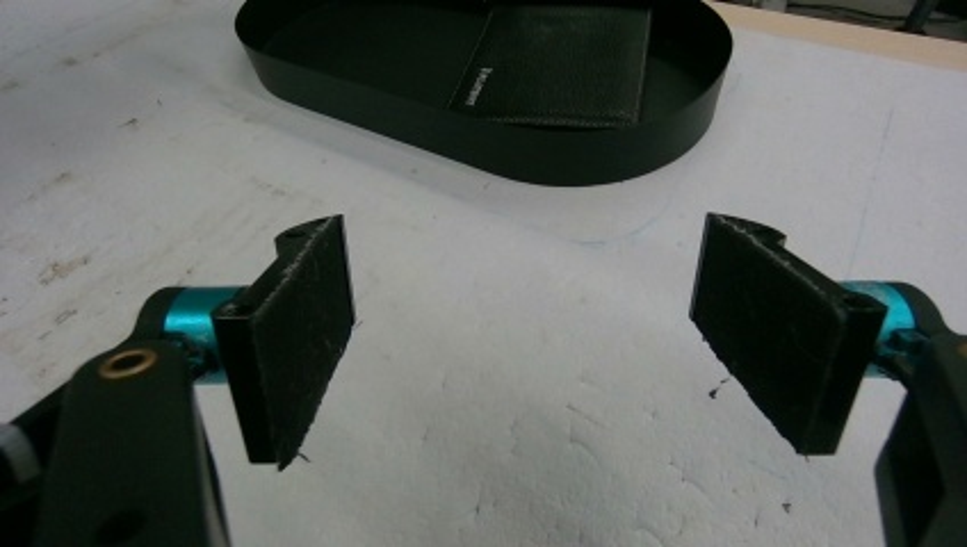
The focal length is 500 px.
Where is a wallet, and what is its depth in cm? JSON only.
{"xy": [564, 62], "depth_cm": 25.7}
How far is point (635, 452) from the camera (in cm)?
14.9
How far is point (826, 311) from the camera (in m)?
0.073
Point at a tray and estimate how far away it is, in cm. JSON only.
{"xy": [548, 156], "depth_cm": 21.3}
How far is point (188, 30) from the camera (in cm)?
36.7
